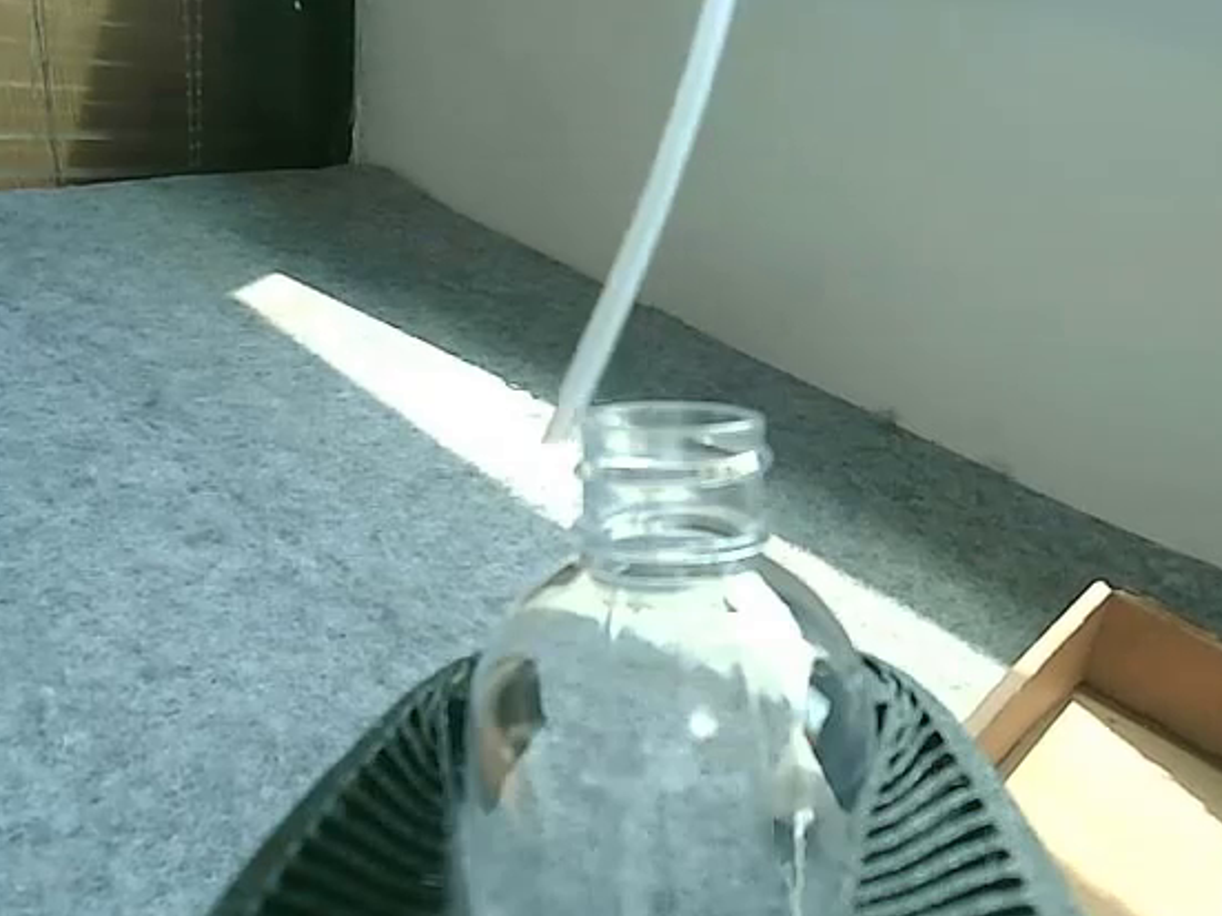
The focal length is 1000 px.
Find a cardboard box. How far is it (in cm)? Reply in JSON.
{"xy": [1203, 795], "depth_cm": 32.3}
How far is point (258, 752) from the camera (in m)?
0.27
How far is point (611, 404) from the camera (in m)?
0.49
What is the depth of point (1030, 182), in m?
0.45
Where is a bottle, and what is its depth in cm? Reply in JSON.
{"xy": [602, 750], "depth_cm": 10.1}
